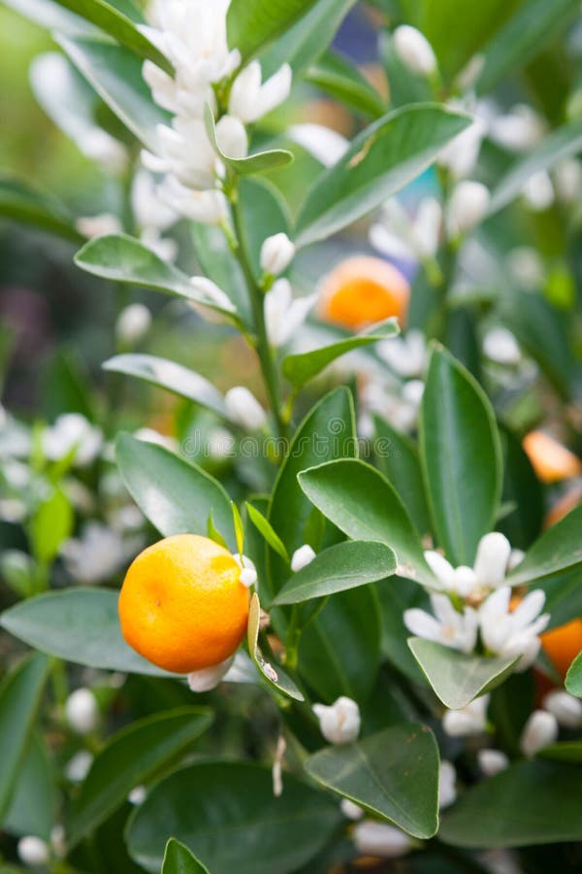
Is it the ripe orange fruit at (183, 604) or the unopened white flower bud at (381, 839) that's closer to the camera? ripe orange fruit
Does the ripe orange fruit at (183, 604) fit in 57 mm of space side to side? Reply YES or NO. YES
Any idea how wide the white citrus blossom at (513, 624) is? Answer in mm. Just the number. 21
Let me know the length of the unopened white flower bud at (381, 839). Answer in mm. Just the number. 16
